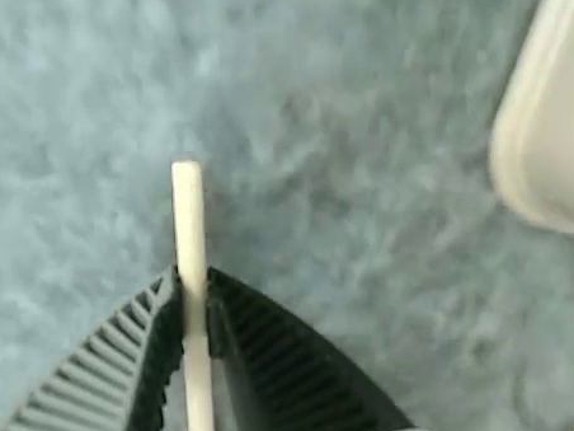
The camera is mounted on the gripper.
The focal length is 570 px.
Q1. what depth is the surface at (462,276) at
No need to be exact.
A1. 13 centimetres

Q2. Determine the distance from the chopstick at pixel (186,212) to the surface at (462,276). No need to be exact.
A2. 6 centimetres

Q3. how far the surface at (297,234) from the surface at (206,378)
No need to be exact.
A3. 4 centimetres

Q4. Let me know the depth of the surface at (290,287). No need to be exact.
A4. 13 centimetres

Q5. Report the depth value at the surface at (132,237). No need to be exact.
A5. 12 centimetres

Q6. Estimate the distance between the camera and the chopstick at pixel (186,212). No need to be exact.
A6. 11 centimetres

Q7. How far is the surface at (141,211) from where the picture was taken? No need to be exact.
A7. 12 centimetres

